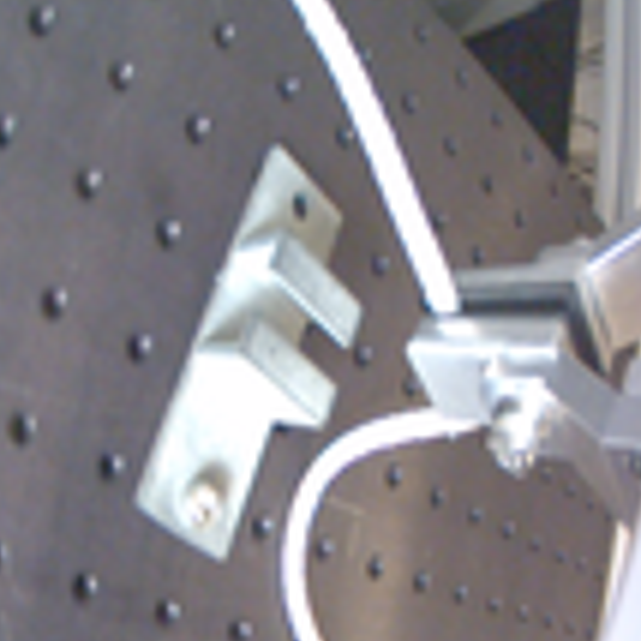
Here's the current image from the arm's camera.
metal bracket (x, y) - [254, 350]
pixel [92, 200] → pixel [32, 410] length - 0.042 m.
pixel [236, 26] z distance from camera - 0.183 m.
